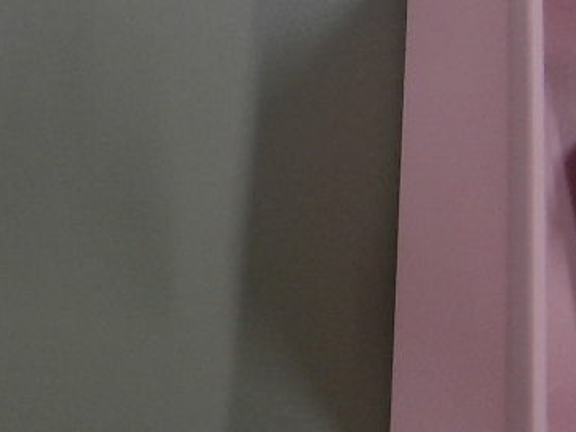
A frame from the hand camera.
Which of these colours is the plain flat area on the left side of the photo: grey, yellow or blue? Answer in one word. Grey
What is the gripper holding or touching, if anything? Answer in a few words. Nothing that can be seen
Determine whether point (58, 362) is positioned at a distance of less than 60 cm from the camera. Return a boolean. True
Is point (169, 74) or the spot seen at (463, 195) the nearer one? spot seen at (463, 195)
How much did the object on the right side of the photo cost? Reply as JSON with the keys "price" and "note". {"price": null, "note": "The photo can't show what it cost."}
